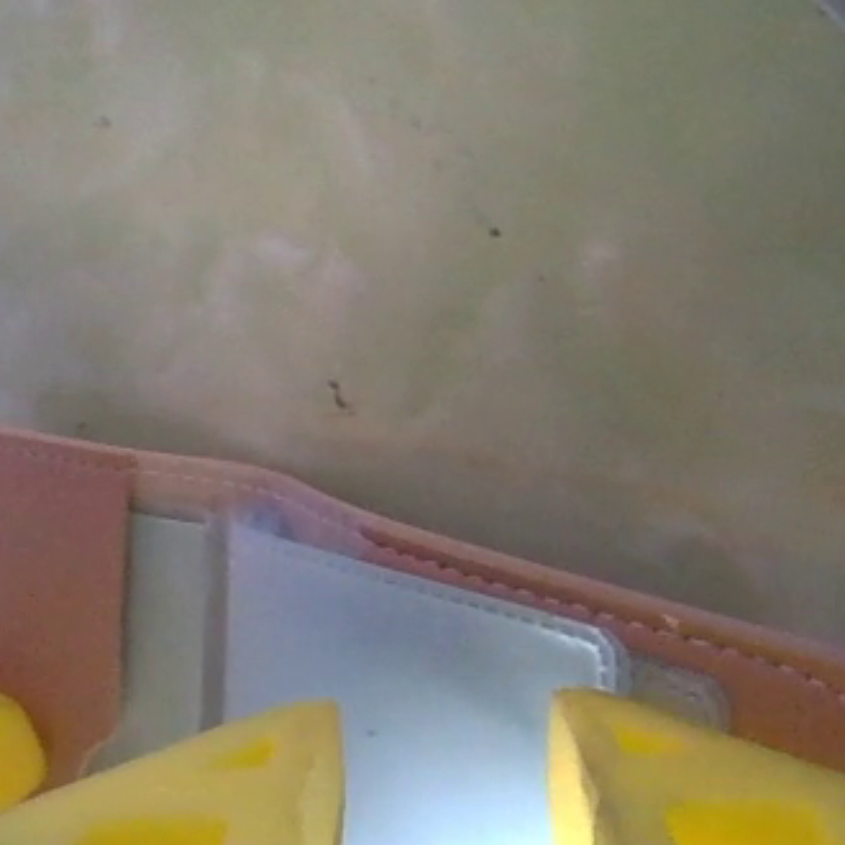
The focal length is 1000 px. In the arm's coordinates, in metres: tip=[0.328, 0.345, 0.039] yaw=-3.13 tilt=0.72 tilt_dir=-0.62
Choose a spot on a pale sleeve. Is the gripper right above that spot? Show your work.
Pale sleeve: at (446, 836)
Where the gripper would land: (535, 683)
Error right in the image ≈ -0.013 m
Error up in the image ≈ -0.021 m
Image right, in the arm's axes = (cos(yaw), sin(yaw)) = (cos(-3.13), sin(-3.13)) = (-1.000, -0.012)
Image up, in the arm's axes = (-sin(yaw), cos(yaw)) = (0.012, -1.000)
Move = error right × image right + error up × image up = -0.013 × (-1.000, -0.012) + (-0.021) × (0.012, -1.000) = (0.013, 0.021) m
Goal = tip + move = (0.328, 0.345) + (0.013, 0.021) = (0.341, 0.366) m
Length of the move = √(0.013² + 0.021²) = 0.025 m
Lined up (within 0.02 m)? 0.025 ≥ 0.02, so no
